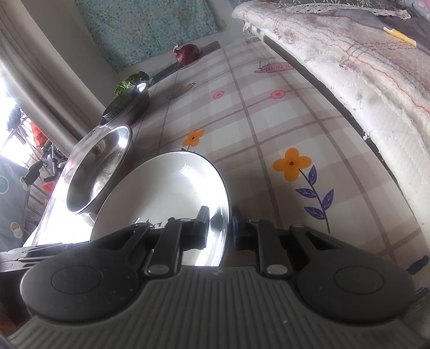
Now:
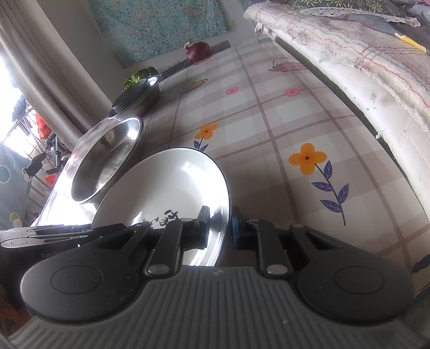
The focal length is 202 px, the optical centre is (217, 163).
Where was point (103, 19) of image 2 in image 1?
[94, 25]
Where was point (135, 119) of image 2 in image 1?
[124, 127]
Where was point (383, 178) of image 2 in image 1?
[370, 181]
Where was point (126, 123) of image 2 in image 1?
[116, 132]
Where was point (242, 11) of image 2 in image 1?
[231, 10]
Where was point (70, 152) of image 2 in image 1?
[66, 159]
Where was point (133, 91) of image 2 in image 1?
[123, 98]
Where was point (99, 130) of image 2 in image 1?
[92, 138]
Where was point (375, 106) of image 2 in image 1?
[362, 106]
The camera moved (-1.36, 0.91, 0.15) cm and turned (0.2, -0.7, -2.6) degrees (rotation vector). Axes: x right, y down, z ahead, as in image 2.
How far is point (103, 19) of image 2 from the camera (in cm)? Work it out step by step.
In image 1: (94, 25)
Lens distortion: too large to triangulate
Estimated depth ~ 148.6 cm
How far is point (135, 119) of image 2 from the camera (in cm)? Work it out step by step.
In image 1: (124, 127)
Lens distortion: too large to triangulate
Estimated depth ~ 34.4 cm
